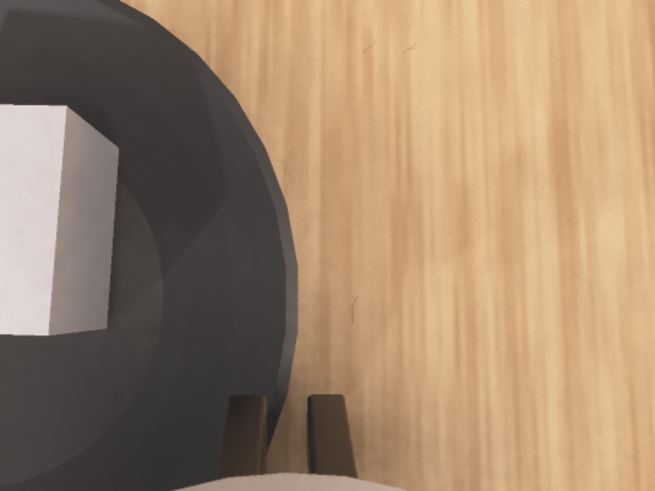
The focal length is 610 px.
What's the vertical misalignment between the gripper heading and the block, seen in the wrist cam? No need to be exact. 4 centimeters up.
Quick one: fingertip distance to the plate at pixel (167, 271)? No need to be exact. Approx. 6 centimeters.
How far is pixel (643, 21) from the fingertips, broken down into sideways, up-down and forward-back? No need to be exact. 11 centimeters right, 9 centimeters up, 8 centimeters forward.
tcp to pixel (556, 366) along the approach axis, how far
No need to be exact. Approx. 4 centimeters.
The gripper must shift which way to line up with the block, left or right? Left.
